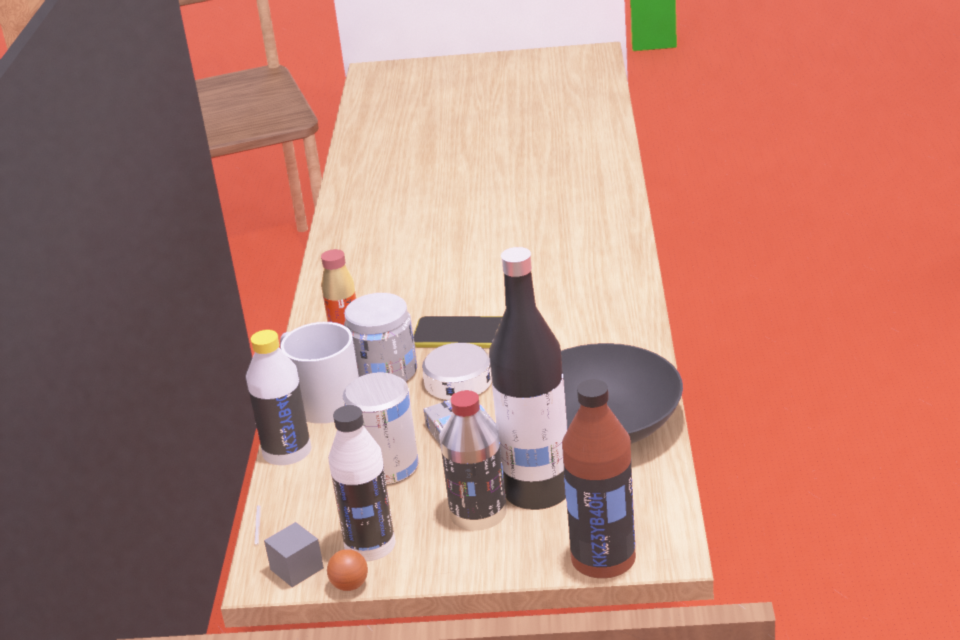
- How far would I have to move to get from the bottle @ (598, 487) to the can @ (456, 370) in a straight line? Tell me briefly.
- About 1.3 feet.
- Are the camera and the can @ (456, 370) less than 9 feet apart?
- Yes.
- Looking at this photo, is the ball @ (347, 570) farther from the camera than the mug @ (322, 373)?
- No.
